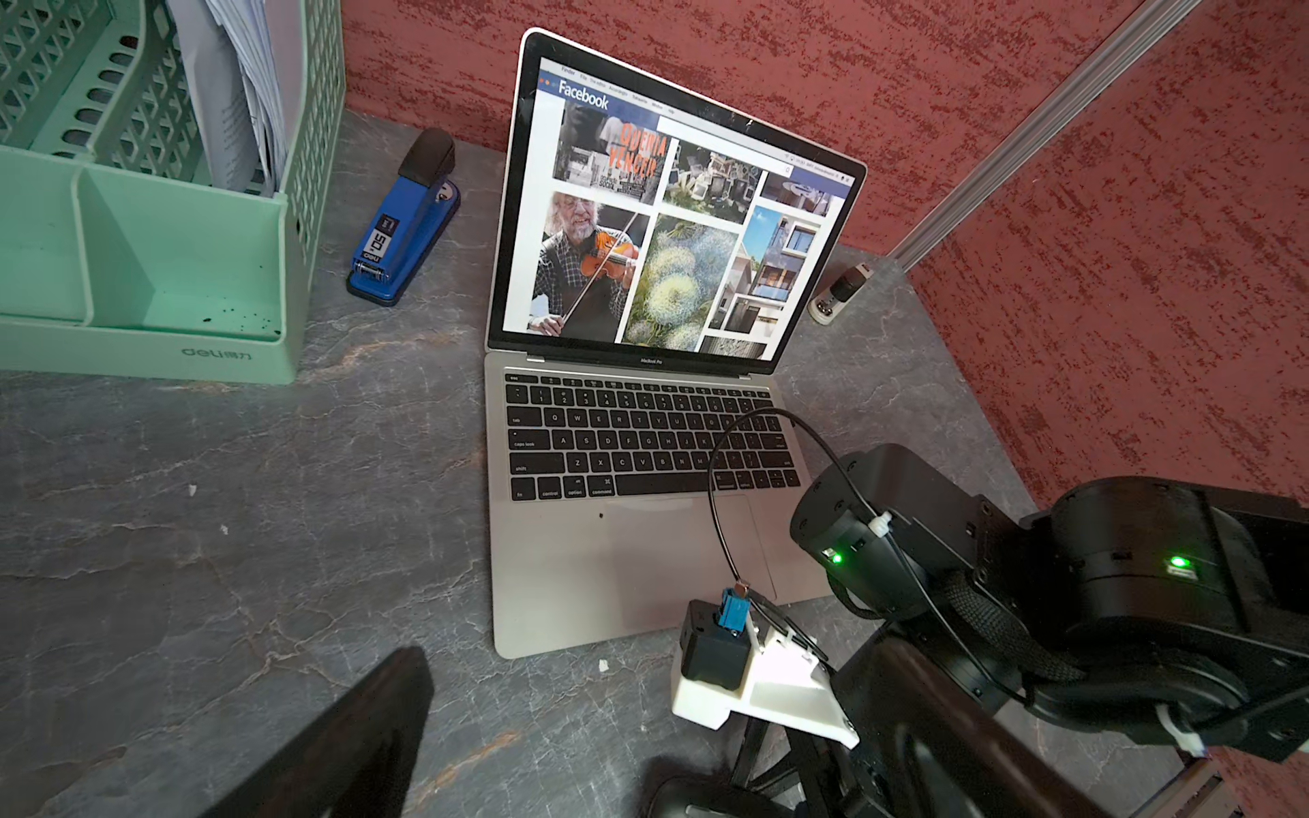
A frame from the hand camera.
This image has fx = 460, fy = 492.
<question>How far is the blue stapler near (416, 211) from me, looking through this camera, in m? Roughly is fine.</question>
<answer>0.36 metres</answer>
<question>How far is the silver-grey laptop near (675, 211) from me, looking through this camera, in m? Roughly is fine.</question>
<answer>0.36 metres</answer>
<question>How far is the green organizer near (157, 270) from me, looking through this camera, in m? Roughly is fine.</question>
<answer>0.29 metres</answer>
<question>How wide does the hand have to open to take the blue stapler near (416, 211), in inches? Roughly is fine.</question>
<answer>2 inches</answer>
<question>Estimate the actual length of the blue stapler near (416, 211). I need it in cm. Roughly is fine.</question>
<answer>15 centimetres</answer>
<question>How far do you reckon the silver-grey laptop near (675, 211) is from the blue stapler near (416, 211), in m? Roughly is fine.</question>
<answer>0.21 metres</answer>
